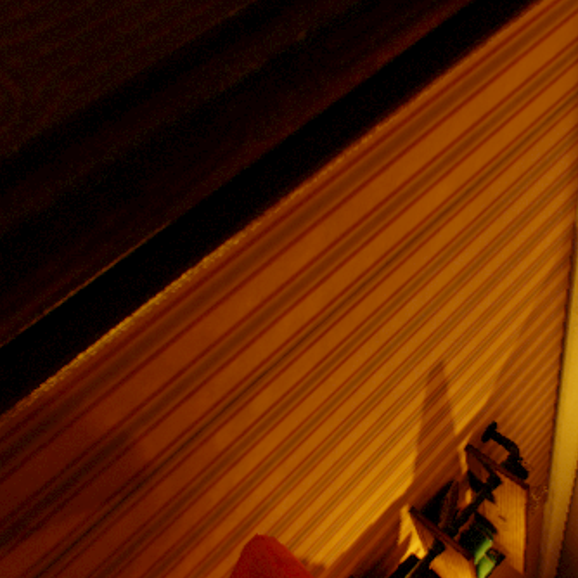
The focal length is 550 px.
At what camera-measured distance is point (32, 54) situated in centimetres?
55

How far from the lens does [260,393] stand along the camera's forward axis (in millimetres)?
1501

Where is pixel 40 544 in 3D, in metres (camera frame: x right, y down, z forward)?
(-0.54, 0.57, 1.24)

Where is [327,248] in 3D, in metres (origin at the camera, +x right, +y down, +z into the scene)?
(0.11, -0.09, 1.45)

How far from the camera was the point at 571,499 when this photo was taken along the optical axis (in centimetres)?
440

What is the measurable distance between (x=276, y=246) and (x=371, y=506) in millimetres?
1376

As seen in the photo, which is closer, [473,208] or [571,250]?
[473,208]

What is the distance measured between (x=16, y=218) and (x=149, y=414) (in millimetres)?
841

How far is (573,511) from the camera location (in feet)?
14.8

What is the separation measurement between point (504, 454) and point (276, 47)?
3.02 meters

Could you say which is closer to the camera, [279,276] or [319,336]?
[279,276]

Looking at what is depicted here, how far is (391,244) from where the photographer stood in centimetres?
161

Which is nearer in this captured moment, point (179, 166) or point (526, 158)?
point (179, 166)

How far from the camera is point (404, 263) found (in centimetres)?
168

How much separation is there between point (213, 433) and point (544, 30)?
1.48m

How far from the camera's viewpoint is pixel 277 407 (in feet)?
5.15

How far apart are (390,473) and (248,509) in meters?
0.76

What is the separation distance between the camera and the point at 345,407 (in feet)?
5.85

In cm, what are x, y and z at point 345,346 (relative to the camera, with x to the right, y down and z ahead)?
(18, 18, 166)

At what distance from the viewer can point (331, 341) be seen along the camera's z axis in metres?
1.60

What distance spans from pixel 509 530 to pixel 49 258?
3085 mm

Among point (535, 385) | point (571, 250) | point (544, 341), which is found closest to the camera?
point (571, 250)

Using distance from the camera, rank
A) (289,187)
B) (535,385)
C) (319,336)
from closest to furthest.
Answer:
1. (289,187)
2. (319,336)
3. (535,385)
